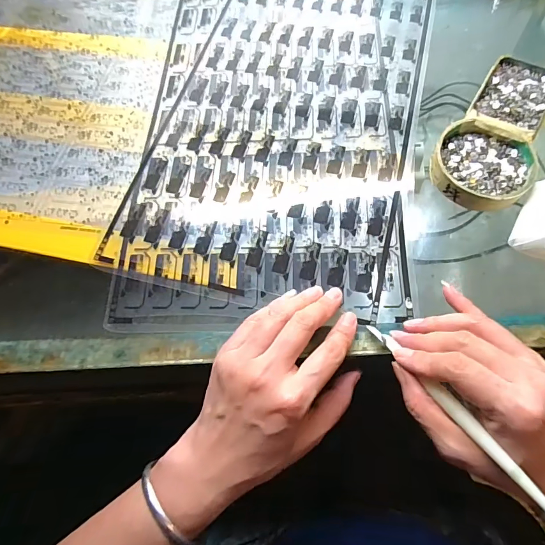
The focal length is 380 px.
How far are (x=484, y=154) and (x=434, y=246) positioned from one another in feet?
0.576

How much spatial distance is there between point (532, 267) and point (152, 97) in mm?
483

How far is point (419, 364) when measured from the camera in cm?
23.8

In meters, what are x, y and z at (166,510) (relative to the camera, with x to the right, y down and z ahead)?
(-0.063, 0.145, 0.254)

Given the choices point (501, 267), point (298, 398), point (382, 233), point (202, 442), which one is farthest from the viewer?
point (501, 267)

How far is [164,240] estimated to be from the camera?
32.5 centimetres

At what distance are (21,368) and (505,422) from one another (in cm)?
34.1

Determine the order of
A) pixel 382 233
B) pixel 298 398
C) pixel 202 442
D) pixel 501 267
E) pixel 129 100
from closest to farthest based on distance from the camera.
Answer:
pixel 298 398
pixel 202 442
pixel 382 233
pixel 129 100
pixel 501 267

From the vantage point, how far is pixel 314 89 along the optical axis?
1.200 ft

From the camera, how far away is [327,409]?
277 millimetres

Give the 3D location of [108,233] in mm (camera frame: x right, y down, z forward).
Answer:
(-140, -36, 335)

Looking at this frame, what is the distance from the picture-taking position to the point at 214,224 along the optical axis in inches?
12.69

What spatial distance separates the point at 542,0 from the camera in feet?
2.154

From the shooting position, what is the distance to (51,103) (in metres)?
0.405

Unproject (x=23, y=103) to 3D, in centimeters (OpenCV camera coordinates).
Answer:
(-26.5, -18.4, 41.0)

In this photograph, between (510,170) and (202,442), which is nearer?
(202,442)

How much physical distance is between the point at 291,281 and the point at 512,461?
179mm

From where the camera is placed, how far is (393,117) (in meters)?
0.339

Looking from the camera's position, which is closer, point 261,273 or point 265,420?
point 265,420

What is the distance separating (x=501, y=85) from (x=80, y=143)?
1.363 feet

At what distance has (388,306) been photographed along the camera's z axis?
28.6 centimetres

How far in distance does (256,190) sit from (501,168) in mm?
212

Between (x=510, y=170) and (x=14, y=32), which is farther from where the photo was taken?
(x=14, y=32)
